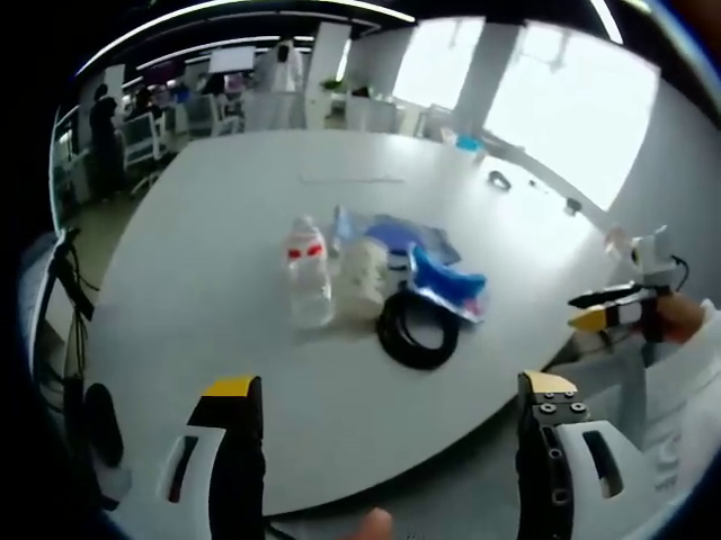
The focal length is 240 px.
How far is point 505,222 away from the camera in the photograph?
0.629 meters

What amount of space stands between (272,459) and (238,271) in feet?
0.807

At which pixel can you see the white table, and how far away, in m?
(203, 259), 0.289 m

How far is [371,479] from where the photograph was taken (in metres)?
0.164

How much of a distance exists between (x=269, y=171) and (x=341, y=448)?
0.605 metres

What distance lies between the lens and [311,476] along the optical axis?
0.154 m

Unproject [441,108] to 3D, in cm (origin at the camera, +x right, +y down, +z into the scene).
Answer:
(48.3, -142.1, 161.4)

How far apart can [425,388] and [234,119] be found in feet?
8.860

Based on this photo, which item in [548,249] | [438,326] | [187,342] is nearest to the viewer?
[187,342]

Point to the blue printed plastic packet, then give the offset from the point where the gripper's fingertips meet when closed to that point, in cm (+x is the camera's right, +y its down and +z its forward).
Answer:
(451,288), offset (9.6, -3.4, 19.8)

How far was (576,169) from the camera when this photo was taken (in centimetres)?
158.1

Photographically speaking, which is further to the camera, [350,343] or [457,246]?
[457,246]

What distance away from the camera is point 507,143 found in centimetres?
209.5

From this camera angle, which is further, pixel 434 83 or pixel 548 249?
pixel 434 83

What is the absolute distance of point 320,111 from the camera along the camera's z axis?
8.181 feet

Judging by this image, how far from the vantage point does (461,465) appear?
18.6 centimetres

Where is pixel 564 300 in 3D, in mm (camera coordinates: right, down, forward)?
(418, 56, 434)

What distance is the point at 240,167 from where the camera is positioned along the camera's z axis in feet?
1.706

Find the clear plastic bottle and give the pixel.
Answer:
(306, 275)

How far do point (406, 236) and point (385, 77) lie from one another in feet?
15.604
